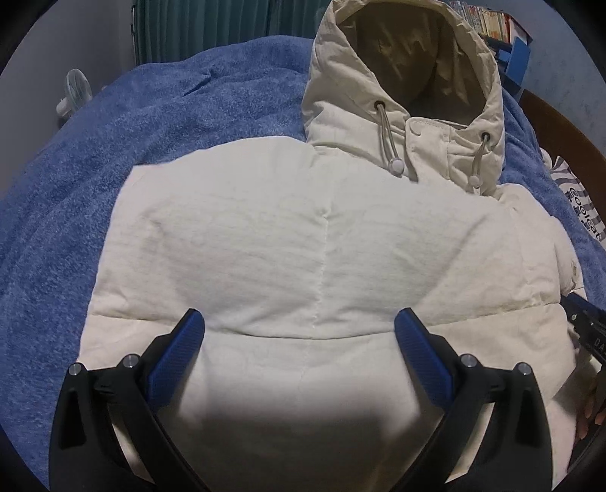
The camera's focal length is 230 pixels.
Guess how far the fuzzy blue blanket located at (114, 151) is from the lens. 19.9 cm.
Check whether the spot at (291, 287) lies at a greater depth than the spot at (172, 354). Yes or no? Yes.
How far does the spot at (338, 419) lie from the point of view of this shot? 8.1 cm.
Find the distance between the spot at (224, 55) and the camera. 42.7 cm.
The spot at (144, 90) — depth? 36.7 cm.
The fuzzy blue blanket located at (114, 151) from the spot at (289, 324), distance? 28.7 cm.
